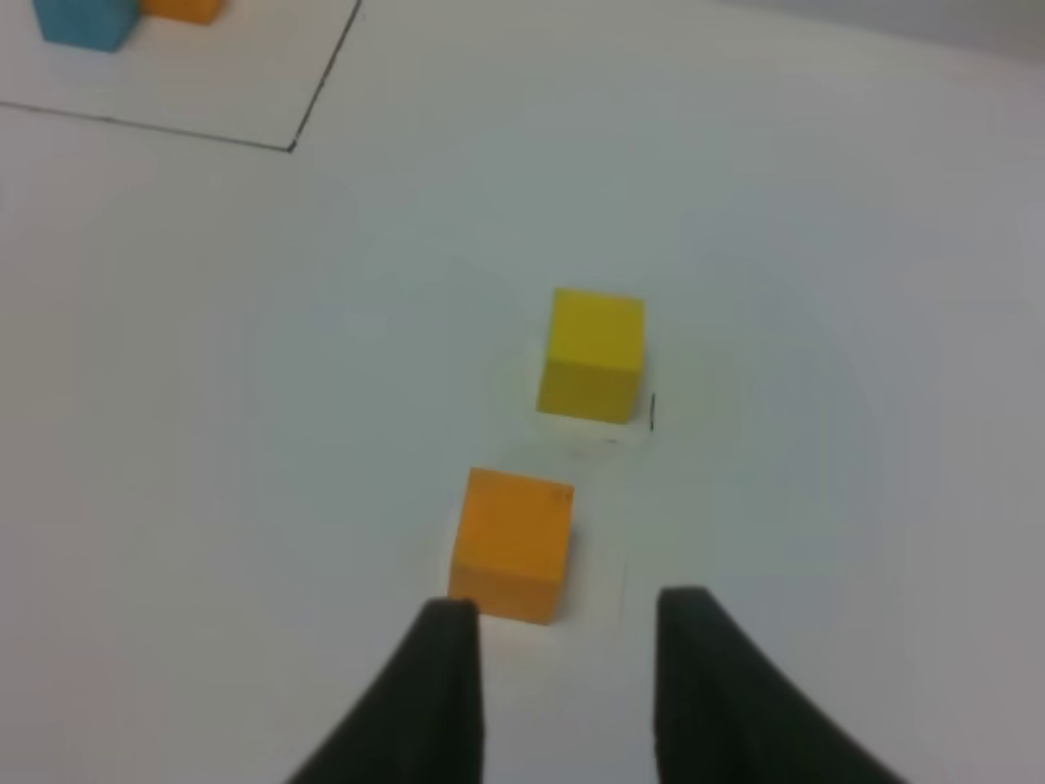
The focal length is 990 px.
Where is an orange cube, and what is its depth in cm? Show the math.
Position in the image: (515, 544)
Endpoints: (499, 617), (526, 477)
Size in the image = sqrt((526 - 499)**2 + (617 - 477)**2) = 143 px
Actual size ~ 5.4 cm
Distance from the camera = focal length * actual size / size in the image = 990 * 5.4 / 143 = 37.4 cm
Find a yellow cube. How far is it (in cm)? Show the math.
Position in the image: (591, 353)
Endpoints: (585, 417), (604, 294)
Size in the image = sqrt((604 - 585)**2 + (417 - 294)**2) = 124 px
Actual size ~ 5.4 cm
Distance from the camera = focal length * actual size / size in the image = 990 * 5.4 / 124 = 43.1 cm
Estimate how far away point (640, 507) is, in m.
0.414
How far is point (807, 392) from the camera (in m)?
0.466
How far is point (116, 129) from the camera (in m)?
0.516
